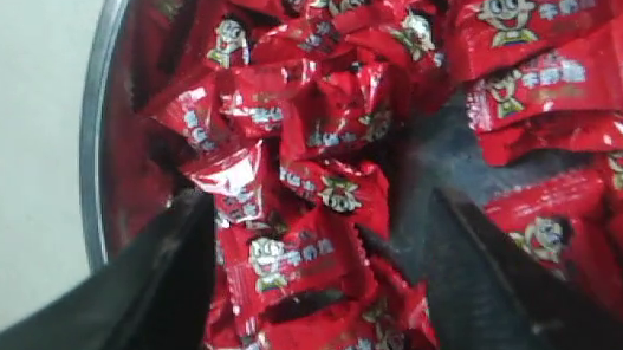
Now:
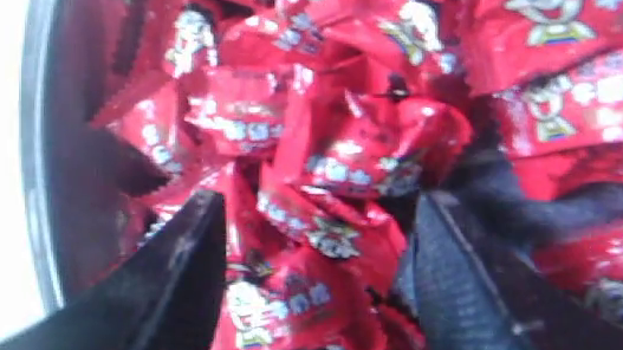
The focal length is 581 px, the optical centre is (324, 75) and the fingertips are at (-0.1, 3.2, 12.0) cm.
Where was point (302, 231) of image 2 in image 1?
[315, 191]
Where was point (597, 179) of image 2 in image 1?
[539, 145]
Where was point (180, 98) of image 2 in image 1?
[215, 90]
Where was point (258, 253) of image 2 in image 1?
[277, 215]
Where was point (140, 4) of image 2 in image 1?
[189, 14]
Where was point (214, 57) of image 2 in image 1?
[247, 56]
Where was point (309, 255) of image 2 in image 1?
[317, 216]
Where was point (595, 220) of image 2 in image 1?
[535, 177]
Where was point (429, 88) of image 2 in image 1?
[423, 77]
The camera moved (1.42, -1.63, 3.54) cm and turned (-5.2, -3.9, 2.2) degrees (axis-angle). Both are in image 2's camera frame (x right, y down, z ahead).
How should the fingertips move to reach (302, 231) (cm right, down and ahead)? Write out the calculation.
Match in image 1: (315, 191)
Lens distortion: small
Corrected for the turn = (315, 191) rotated by (5.2, 3.9, -2.2) degrees = (358, 137)
Disparity in y = 137 - 231 = -94 px
Pixels from centre = 137 - 75 = 62 px
Depth = (focal length × move down - pixels from centre × move ahead) / disparity = (581 × (-1.63) - 62 × 3.54) / (-94) = (-947.03 - 219.48) / (-94) = -1166.51 / (-94) = 12.4 cm
Right of the camera = (x - centre x) × depth / focal length = (302 - 324) × 12.4 / 581 = -0.5 cm
Down from the camera = (y - centre y) × depth / focal length = (231 - 75) × 12.4 / 581 = 3.3 cm
Offset = (right, down, depth) - fingertips = (-0.5, 3.3, 12.4) - (-0.1, 3.2, 12.0) = (-0.4, 0.1, 0.4) cm
Between the fingers? yes
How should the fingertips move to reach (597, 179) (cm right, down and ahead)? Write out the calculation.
Match in image 1: (539, 145)
Lens distortion: small
Corrected for the turn = (539, 145) rotated by (5.2, 3.9, -2.2) degrees = (585, 84)
Disparity in y = 84 - 179 = -95 px
Pixels from centre = 84 - 75 = 9 px
Depth = (focal length × move down - pixels from centre × move ahead) / disparity = (581 × (-1.63) - 9 × 3.54) / (-95) = (-947.03 - 31.86) / (-95) = -978.89 / (-95) = 10.3 cm
Right of the camera = (x - centre x) × depth / focal length = (597 - 324) × 10.3 / 581 = 4.8 cm
Down from the camera = (y - centre y) × depth / focal length = (179 - 75) × 10.3 / 581 = 1.8 cm
Offset = (right, down, depth) - fingertips = (4.8, 1.8, 10.3) - (-0.1, 3.2, 12.0) = (4.9, -1.4, -1.7) cm
Between the fingers? no
